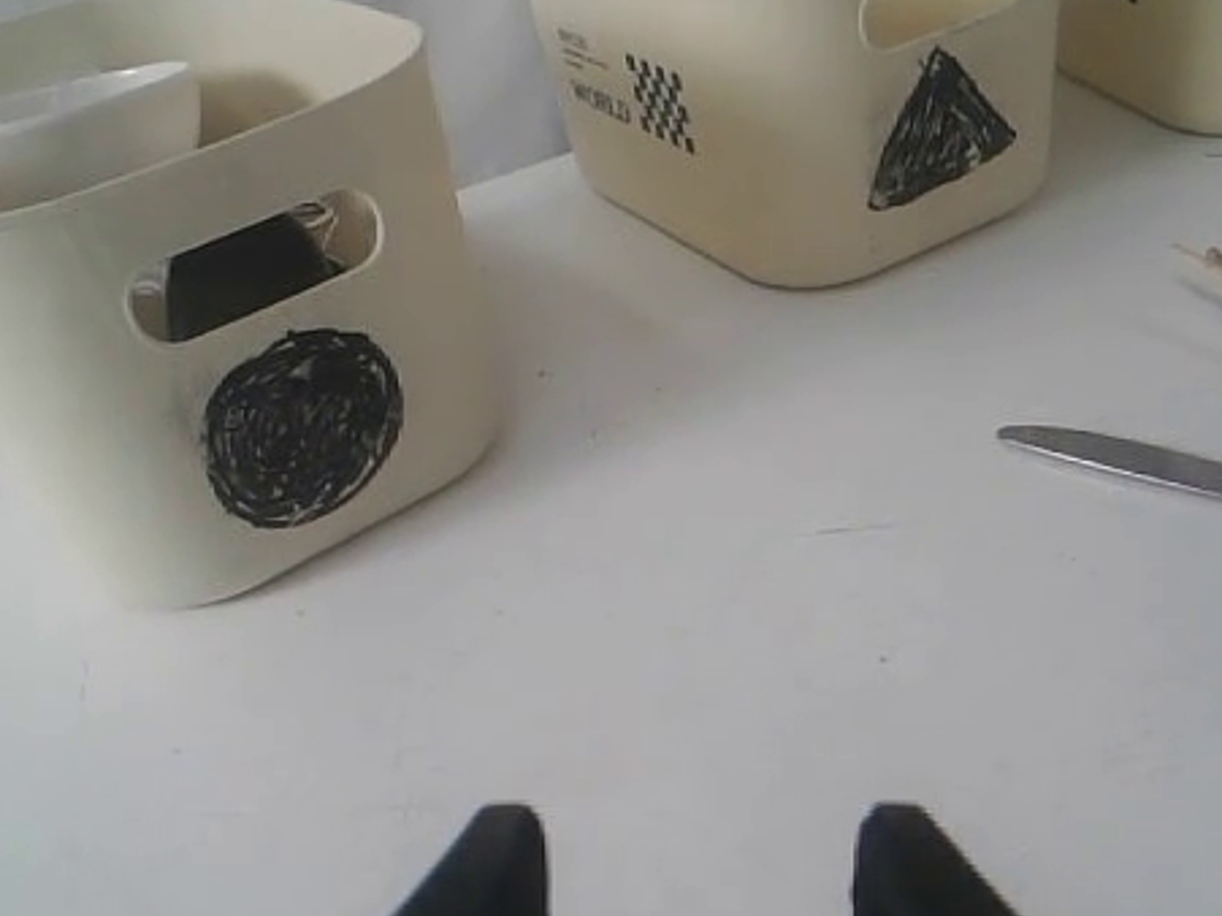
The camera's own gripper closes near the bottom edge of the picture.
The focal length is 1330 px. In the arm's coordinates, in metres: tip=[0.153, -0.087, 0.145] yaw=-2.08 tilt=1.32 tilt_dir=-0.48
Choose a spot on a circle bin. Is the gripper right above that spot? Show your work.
Circle bin: pixel (174, 402)
Spot straight below the gripper: below the picture
Gap right in the picture ≈ -0.158 m
Gap up in the picture ≈ 0.260 m
Picture right, in the arm's axes = (cos(yaw), sin(yaw)) = (cos(-2.08), sin(-2.08)) = (-0.487, -0.873)
Picture up, in the arm's axes = (-sin(yaw), cos(yaw)) = (0.873, -0.487)
Move = gap right * picture right + gap up * picture up = -0.158 * (-0.487, -0.873) + 0.260 * (0.873, -0.487) = (0.304, 0.011) m
New position = tip + move = (0.153, -0.087) + (0.304, 0.011) = (0.457, -0.076) m
Length of the move = sqrt(0.304^2 + 0.011^2) = 0.304 m
Lined up (within 0.02 m)? 0.304 >= 0.02, so no
